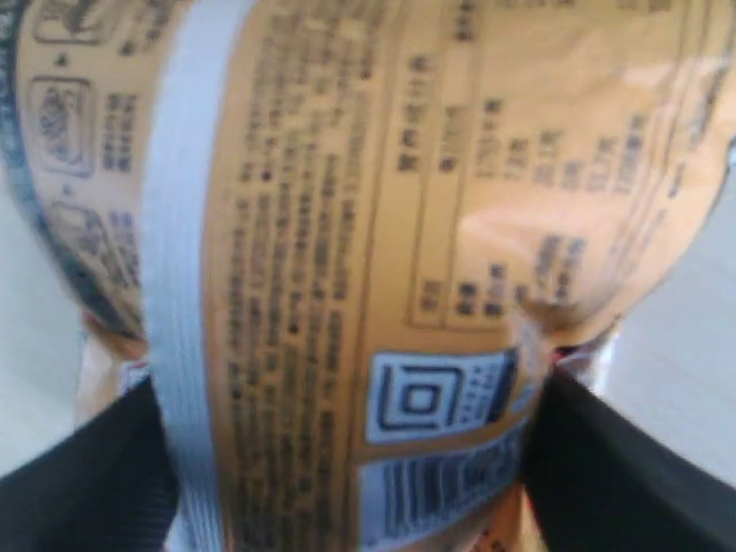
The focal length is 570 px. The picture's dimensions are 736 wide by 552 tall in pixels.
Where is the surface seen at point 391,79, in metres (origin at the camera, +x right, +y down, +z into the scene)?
(0.003, -0.021, 0.068)

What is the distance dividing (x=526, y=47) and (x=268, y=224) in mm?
38

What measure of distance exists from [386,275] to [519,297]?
17mm

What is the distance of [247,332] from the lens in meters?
0.074

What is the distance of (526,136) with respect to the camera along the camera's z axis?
68 millimetres

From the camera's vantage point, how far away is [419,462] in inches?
3.30

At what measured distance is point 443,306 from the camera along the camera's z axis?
0.071 metres

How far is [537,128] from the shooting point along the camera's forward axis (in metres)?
0.068

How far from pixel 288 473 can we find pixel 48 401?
15.7 cm

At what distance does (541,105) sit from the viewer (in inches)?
2.67

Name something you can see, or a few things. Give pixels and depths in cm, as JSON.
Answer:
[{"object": "orange-tan bag", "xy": [346, 207], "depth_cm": 6.9}]

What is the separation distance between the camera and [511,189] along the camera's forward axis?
6.8 centimetres

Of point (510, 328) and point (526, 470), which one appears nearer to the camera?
point (510, 328)

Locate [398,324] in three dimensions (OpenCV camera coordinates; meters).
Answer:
(0.004, 0.009, 0.071)

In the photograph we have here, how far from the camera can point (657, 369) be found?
12.5cm

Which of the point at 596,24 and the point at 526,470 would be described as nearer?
the point at 596,24

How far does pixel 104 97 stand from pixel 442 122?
0.148 ft
